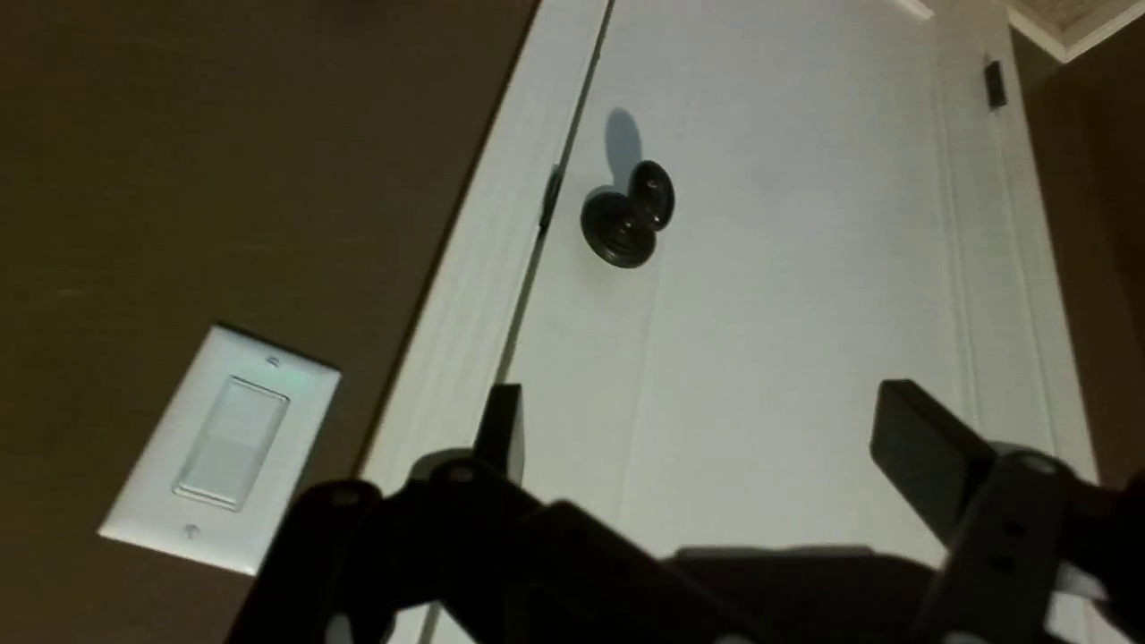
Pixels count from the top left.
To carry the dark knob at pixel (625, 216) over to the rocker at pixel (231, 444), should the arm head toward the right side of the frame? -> no
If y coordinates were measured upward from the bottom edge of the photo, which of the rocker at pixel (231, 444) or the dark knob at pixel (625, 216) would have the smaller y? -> the rocker
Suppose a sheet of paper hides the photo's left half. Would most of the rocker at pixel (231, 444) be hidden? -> yes
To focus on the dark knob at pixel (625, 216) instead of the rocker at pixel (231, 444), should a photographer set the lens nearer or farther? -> farther
